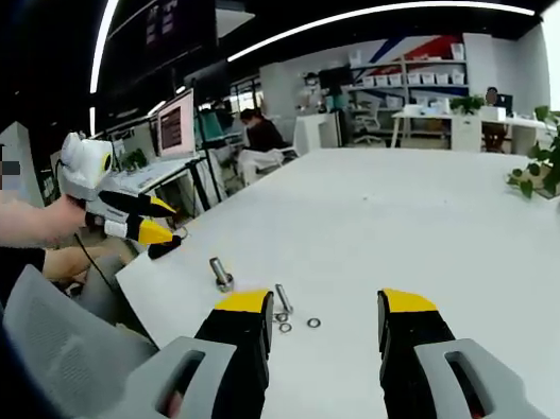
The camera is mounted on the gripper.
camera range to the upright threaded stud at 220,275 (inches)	15.0
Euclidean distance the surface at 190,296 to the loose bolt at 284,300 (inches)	8.1
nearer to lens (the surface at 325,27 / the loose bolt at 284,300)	loose bolt at 284,300
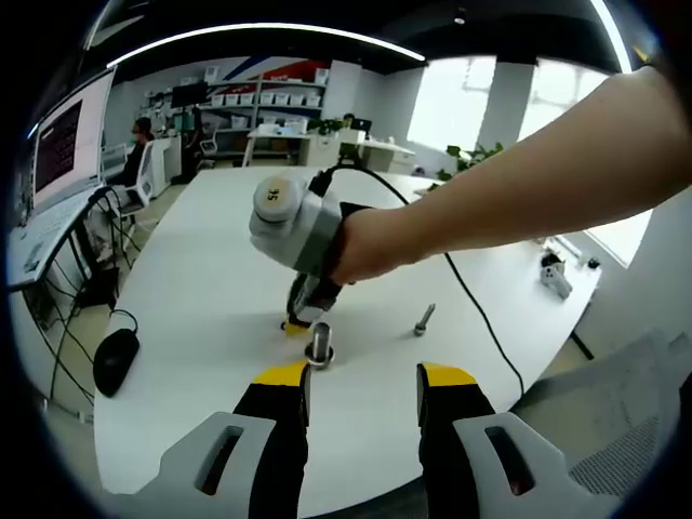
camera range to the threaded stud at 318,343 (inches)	9.3
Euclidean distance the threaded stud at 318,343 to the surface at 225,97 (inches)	225.3
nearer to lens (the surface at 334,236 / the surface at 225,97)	surface at 334,236
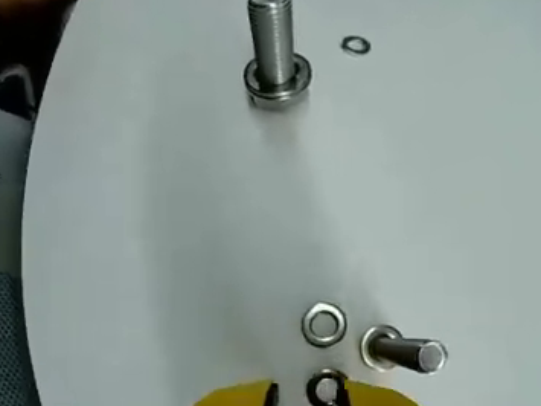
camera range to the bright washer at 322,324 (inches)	5.2
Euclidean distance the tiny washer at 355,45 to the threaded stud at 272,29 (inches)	3.6
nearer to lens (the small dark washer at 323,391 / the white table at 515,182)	small dark washer
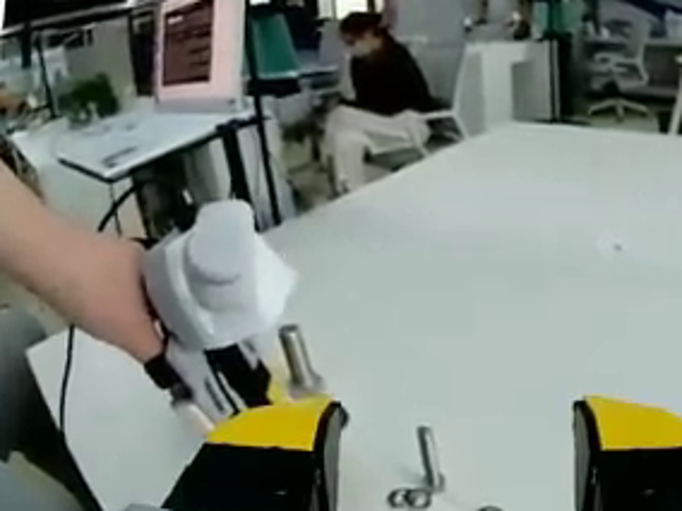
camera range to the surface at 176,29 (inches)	35.3
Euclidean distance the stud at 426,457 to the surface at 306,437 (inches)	9.3
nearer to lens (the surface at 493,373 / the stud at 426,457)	stud at 426,457
